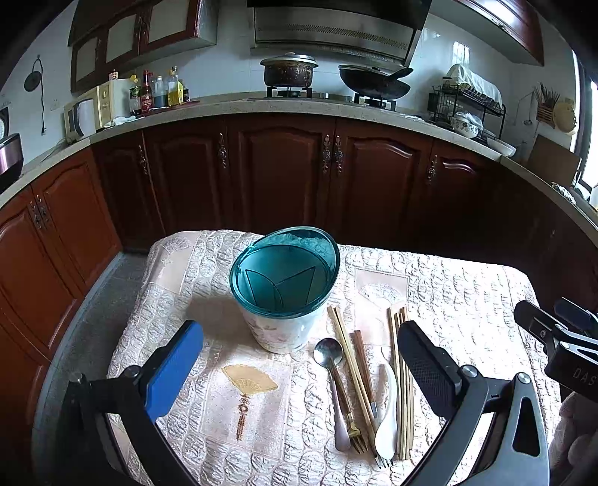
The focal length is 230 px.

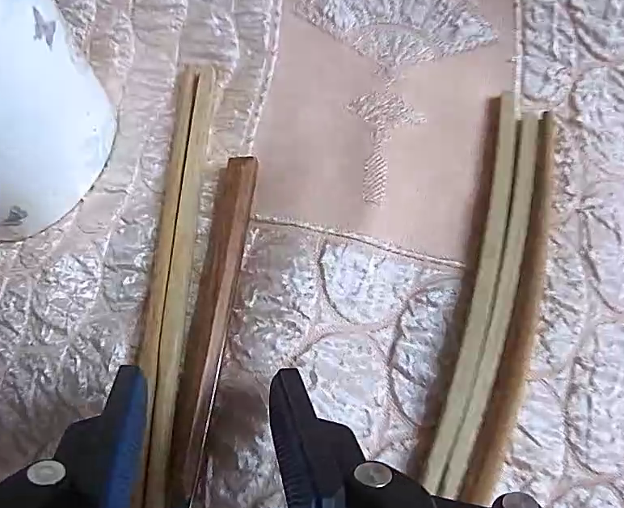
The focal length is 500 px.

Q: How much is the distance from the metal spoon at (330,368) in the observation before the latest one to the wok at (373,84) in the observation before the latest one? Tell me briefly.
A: About 990 mm.
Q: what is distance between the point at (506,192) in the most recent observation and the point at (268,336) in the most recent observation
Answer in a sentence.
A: It's about 87 mm.
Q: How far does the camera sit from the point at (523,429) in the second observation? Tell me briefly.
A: 122 mm, roughly.
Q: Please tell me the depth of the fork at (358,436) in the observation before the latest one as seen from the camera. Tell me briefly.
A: Depth: 204 mm.
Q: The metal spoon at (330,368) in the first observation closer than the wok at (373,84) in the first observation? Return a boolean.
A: True
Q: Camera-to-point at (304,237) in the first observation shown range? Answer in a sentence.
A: I'd estimate 279 mm.
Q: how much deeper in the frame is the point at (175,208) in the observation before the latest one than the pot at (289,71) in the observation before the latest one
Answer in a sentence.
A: It's 247 mm farther away.
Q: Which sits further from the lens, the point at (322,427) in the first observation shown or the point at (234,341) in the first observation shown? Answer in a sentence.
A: The point at (234,341) in the first observation shown is further.
